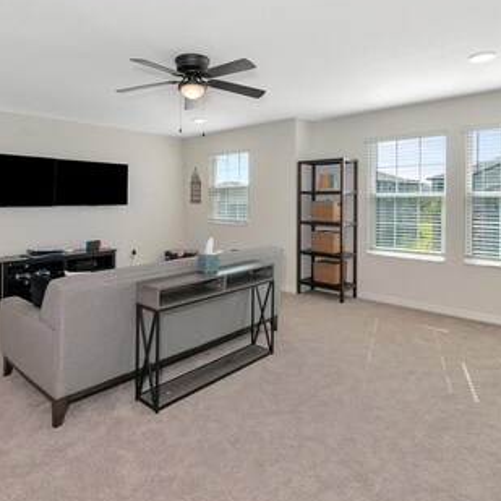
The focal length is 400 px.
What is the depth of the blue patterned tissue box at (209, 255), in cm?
312.9
